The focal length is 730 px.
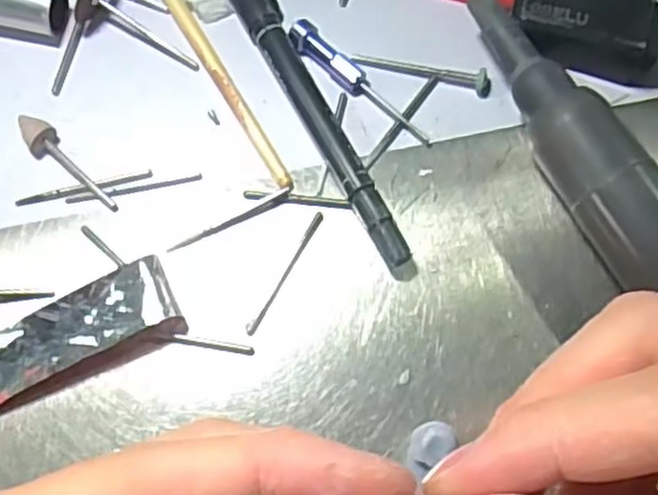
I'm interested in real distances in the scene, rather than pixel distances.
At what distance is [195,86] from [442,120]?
3.34 inches

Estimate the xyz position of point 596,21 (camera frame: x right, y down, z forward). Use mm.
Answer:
(88, -74, 240)

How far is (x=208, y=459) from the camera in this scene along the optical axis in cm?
12.9

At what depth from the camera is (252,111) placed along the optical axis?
0.799 ft

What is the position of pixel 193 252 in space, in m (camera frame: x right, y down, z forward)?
(-0.042, 0.001, 0.228)

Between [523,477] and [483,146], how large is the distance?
0.140 m

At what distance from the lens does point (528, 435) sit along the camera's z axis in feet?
0.414

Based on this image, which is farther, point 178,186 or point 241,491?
point 178,186

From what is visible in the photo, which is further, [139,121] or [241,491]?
[139,121]

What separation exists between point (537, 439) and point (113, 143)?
17.2cm

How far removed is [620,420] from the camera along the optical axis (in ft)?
0.396

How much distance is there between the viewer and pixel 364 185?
0.741 ft

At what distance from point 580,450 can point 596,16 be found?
0.552ft

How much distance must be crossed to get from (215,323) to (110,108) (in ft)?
0.277

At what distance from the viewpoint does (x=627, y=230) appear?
0.210 m

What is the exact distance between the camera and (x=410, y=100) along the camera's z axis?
246mm

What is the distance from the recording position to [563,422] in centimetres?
12.5

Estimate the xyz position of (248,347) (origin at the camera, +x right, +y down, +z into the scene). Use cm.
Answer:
(-2.4, 3.0, 21.8)

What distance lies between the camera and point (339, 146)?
0.231 m

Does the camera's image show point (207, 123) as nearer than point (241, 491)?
No

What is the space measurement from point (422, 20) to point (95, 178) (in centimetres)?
12.6
